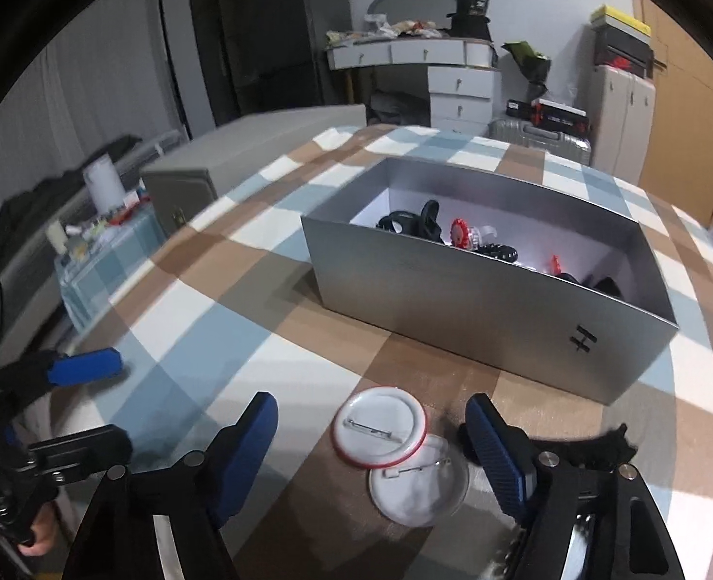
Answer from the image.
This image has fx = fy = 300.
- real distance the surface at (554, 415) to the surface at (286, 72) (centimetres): 216.8
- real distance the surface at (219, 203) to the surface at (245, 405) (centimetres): 27.8
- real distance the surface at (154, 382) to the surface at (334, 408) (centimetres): 12.3
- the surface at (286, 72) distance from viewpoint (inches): 61.6
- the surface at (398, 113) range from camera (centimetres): 161.3
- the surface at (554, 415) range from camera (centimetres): 11.3
